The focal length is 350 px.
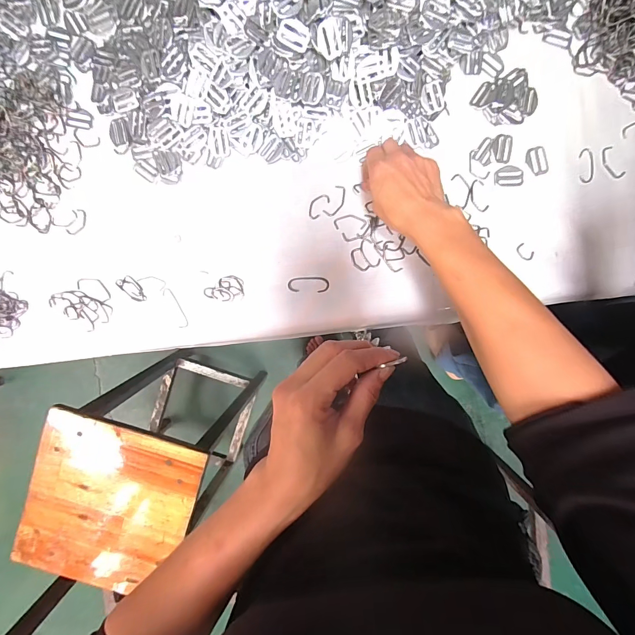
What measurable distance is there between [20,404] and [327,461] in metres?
1.565

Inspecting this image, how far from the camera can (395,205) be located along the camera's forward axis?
339mm

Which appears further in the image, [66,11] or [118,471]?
[118,471]

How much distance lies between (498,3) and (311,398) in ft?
1.549

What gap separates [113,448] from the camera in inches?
24.39

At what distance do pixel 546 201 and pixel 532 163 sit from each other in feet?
0.157

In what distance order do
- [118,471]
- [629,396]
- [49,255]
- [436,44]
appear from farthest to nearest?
[118,471] → [49,255] → [436,44] → [629,396]

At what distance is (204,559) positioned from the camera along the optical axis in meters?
0.246

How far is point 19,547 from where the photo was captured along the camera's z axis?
615 mm

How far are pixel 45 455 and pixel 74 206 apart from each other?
45.5 centimetres

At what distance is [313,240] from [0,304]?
0.397 meters

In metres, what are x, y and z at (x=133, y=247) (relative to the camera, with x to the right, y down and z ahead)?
(-0.226, -0.086, 0.427)

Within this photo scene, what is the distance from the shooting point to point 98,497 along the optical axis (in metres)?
0.620

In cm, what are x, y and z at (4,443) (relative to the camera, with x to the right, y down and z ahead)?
(-121.8, 48.8, 134.8)

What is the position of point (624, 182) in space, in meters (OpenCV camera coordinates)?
(0.366, -0.161, 0.414)

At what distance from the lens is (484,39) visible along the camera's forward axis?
39.6 centimetres

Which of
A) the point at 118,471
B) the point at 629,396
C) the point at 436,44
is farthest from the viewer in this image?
the point at 118,471

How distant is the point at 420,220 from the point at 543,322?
0.442 feet

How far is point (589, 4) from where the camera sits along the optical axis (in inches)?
15.50

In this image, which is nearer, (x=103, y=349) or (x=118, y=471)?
(x=103, y=349)

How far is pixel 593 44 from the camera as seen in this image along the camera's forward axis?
1.312ft

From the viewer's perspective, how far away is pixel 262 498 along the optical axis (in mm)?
242
